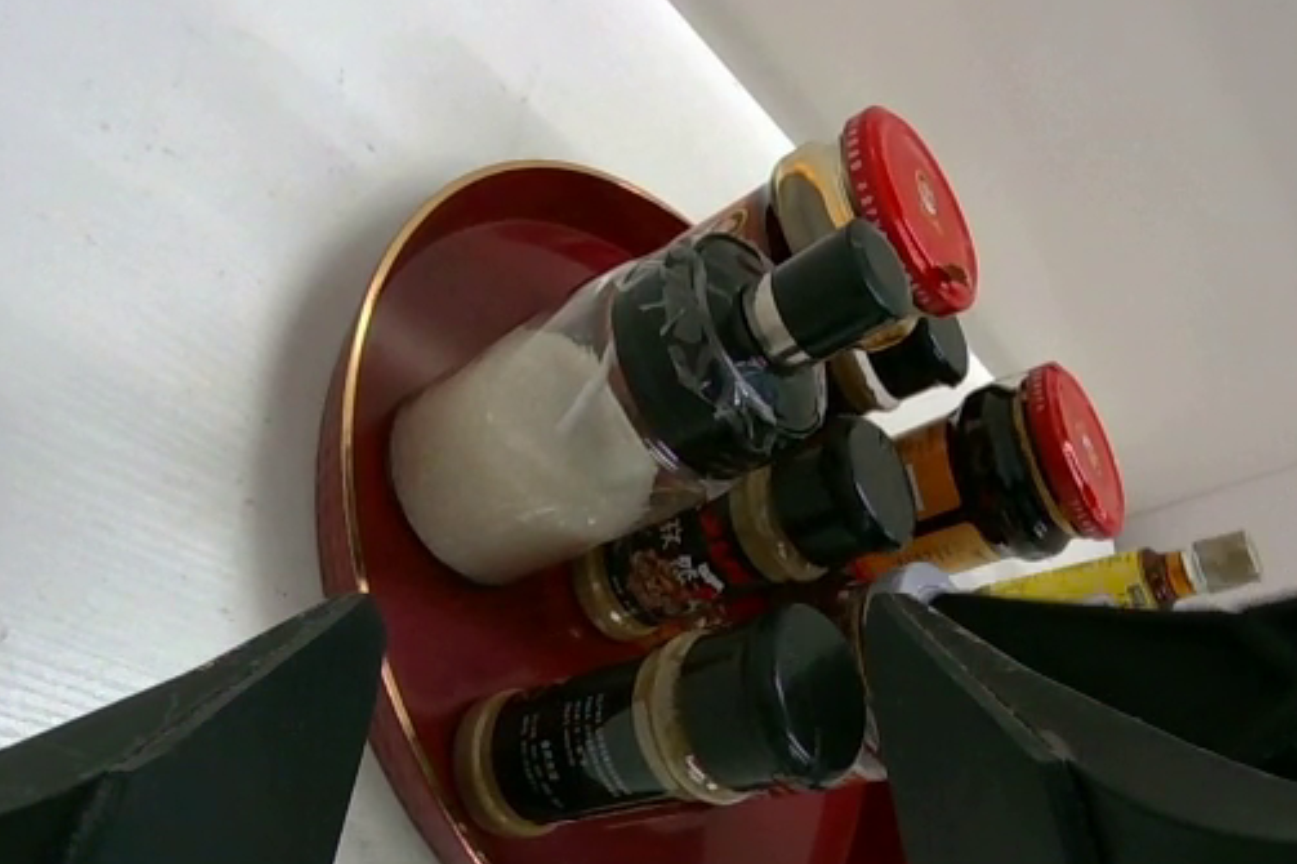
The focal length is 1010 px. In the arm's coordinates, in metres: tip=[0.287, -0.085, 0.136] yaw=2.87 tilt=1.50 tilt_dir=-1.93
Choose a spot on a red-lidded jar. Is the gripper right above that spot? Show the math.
Red-lidded jar: at (880, 174)
Spot straight below the gripper: (197, 782)
Gap right in the picture ≈ 0.080 m
Gap up in the picture ≈ 0.157 m
Picture right, in the arm's axes = (cos(yaw), sin(yaw)) = (cos(2.87), sin(2.87)) = (-0.963, 0.268)
Picture up, in the arm's axes = (-sin(yaw), cos(yaw)) = (-0.268, -0.963)
Move = gap right * picture right + gap up * picture up = 0.080 * (-0.963, 0.268) + 0.157 * (-0.268, -0.963) = (-0.119, -0.130) m
Target = tip + move = (0.287, -0.085) + (-0.119, -0.130) = (0.168, -0.215) m
Length of the move = sqrt((-0.119)^2 + (-0.130)^2) = 0.176 m
Lined up (within 0.02 m)? 0.176 >= 0.02, so no
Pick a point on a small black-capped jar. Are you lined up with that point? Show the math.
Small black-capped jar: at (731, 715)
Spot straight below the gripper: (197, 782)
Gap right in the picture ≈ 0.065 m
Gap up in the picture ≈ 0.011 m
Picture right, in the arm's axes = (cos(yaw), sin(yaw)) = (cos(2.87), sin(2.87)) = (-0.963, 0.268)
Picture up, in the arm's axes = (-sin(yaw), cos(yaw)) = (-0.268, -0.963)
Move = gap right * picture right + gap up * picture up = 0.065 * (-0.963, 0.268) + 0.011 * (-0.268, -0.963) = (-0.066, 0.007) m
Target = tip + move = (0.287, -0.085) + (-0.066, 0.007) = (0.221, -0.078) m
Length of the move = sqrt((-0.066)^2 + 0.007^2) = 0.066 m
Lined up (within 0.02 m)? 0.066 >= 0.02, so no
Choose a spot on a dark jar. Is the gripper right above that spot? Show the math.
Dark jar: at (1017, 475)
Spot straight below the gripper: (197, 782)
Gap right in the picture ≈ 0.191 m
Gap up in the picture ≈ 0.123 m
Picture right, in the arm's axes = (cos(yaw), sin(yaw)) = (cos(2.87), sin(2.87)) = (-0.963, 0.268)
Picture up, in the arm's axes = (-sin(yaw), cos(yaw)) = (-0.268, -0.963)
Move = gap right * picture right + gap up * picture up = 0.191 * (-0.963, 0.268) + 0.123 * (-0.268, -0.963) = (-0.217, -0.067) m
Target = tip + move = (0.287, -0.085) + (-0.217, -0.067) = (0.070, -0.152) m
Length of the move = sqrt((-0.217)^2 + (-0.067)^2) = 0.227 m
Lined up (within 0.02 m)? 0.227 >= 0.02, so no
